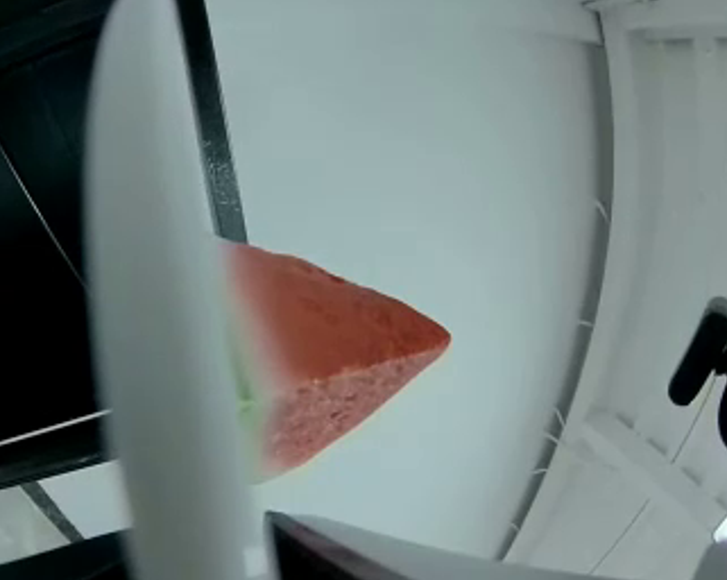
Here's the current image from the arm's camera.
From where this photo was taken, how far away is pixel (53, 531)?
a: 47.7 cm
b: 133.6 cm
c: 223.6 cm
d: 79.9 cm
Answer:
d
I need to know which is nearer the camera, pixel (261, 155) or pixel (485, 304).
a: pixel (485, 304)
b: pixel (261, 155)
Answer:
b
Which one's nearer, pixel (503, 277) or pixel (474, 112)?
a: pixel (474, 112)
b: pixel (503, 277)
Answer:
a
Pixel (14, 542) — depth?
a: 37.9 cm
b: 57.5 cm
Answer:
b
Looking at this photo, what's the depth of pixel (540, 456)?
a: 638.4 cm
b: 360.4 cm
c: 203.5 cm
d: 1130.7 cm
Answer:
c
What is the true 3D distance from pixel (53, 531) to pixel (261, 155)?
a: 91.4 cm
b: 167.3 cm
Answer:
b
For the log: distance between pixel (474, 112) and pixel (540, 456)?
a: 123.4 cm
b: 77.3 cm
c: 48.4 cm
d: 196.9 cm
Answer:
d
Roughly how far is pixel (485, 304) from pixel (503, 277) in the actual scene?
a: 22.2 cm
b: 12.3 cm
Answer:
b
